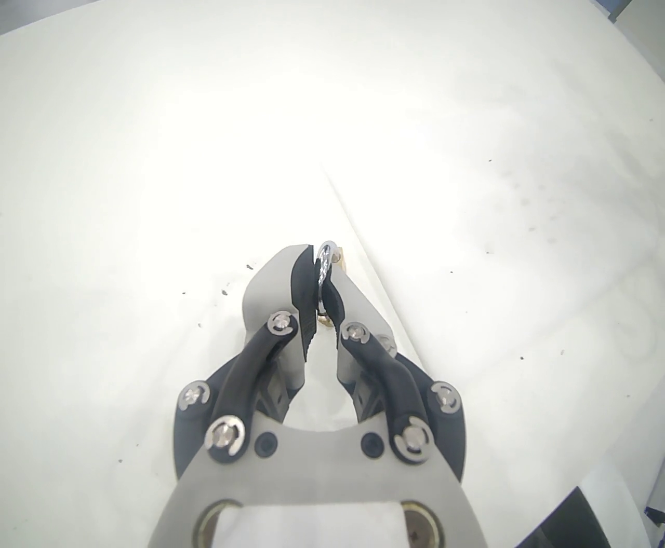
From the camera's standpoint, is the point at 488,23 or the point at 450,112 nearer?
the point at 450,112

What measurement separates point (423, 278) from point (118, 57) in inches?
13.08

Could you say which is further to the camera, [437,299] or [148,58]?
[148,58]

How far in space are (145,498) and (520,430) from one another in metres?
0.245

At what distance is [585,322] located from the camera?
0.636 feet

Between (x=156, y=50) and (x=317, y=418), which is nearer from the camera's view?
(x=317, y=418)

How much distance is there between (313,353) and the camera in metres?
0.162

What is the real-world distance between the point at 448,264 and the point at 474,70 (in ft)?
0.771

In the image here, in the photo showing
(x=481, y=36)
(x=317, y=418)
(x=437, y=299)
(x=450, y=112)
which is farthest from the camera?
(x=481, y=36)

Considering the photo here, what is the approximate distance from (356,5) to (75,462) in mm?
471

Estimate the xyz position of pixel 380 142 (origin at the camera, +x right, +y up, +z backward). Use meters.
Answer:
(0.050, 0.114, -0.212)

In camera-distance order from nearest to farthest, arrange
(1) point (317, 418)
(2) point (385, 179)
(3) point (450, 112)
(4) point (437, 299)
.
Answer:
1. (1) point (317, 418)
2. (4) point (437, 299)
3. (2) point (385, 179)
4. (3) point (450, 112)

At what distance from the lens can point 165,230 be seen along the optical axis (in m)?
0.170

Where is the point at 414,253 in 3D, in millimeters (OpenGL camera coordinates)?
(70, 16, -188)

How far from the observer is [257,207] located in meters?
0.183

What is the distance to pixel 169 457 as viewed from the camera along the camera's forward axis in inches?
5.41

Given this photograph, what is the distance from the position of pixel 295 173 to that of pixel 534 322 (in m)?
0.220

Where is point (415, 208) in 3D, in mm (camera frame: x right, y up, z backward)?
(75, 52, -198)

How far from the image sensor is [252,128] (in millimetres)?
200

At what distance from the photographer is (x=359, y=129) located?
0.697 ft

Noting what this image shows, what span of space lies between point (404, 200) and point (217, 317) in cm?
16.5

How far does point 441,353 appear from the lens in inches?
6.77

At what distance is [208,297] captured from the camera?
163mm
